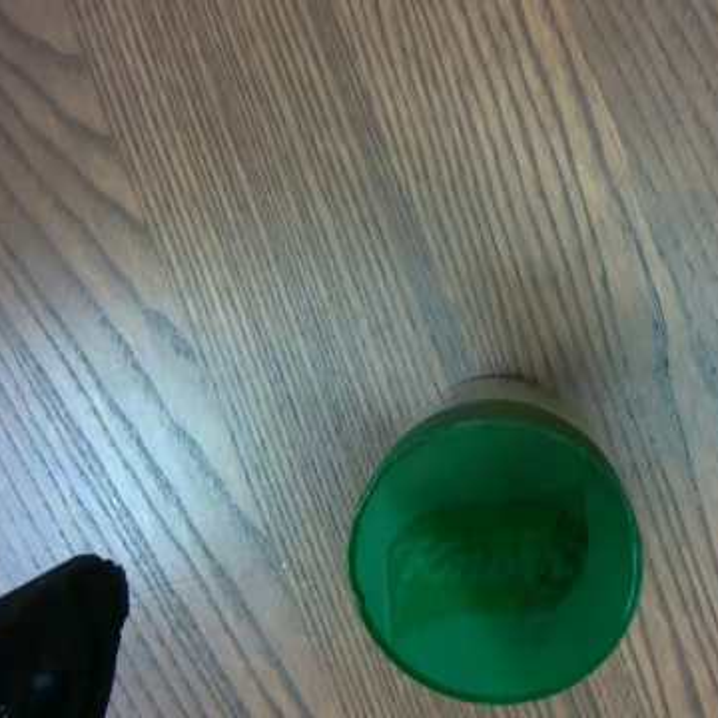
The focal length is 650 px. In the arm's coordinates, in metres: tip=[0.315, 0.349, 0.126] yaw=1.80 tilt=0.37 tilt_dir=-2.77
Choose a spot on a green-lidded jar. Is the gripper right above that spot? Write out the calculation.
Green-lidded jar: at (493, 535)
Going straight down, the gripper lands at: (466, 503)
Offset right in the picture ≈ 0.005 m
Offset up in the picture ≈ -0.007 m
Picture right, in the arm's axes = (cos(yaw), sin(yaw)) = (cos(1.80), sin(1.80)) = (-0.227, 0.974)
Picture up, in the arm's axes = (-sin(yaw), cos(yaw)) = (-0.974, -0.227)
Move = offset right · picture right + offset up · picture up = 0.005 · (-0.227, 0.974) + (-0.007) · (-0.974, -0.227) = (0.006, 0.006) m
Target = tip + move = (0.315, 0.349) + (0.006, 0.006) = (0.321, 0.355) m
Distance to move = √(0.006² + 0.006²) = 0.008 m
Lined up (within 0.02 m)? 0.008 < 0.02, so yes
